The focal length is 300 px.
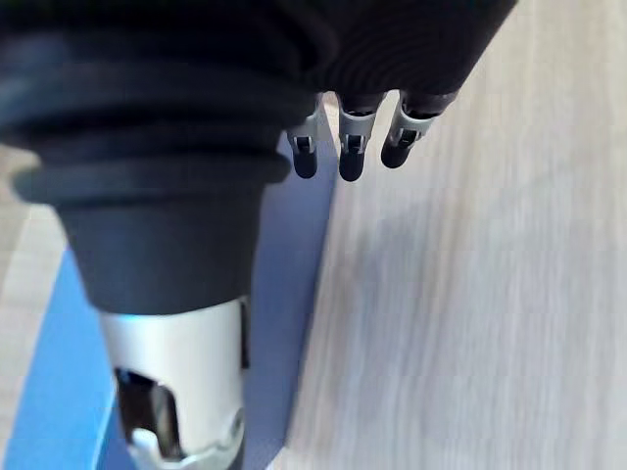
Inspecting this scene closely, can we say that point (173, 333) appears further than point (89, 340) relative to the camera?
No

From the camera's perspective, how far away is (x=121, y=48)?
4.2 cm

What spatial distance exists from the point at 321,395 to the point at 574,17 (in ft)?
1.324

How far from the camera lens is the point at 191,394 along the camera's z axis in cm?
5.9

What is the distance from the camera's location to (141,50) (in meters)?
0.043

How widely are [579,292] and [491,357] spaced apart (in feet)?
0.255

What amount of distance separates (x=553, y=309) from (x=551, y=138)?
13.9 centimetres

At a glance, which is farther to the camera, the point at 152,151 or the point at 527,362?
the point at 527,362

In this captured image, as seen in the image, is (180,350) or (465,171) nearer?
(180,350)

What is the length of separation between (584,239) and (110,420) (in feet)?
1.015

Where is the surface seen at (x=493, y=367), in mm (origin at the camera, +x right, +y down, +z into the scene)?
(138, 88, 214)

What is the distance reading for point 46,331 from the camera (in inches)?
5.13

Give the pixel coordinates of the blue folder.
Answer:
[289,295]

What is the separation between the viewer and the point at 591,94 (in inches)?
9.12

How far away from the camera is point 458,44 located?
6.6 cm

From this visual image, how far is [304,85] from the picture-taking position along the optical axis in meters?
0.064

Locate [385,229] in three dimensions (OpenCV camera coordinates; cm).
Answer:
(7.1, -1.6, 26.0)

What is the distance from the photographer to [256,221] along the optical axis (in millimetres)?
65
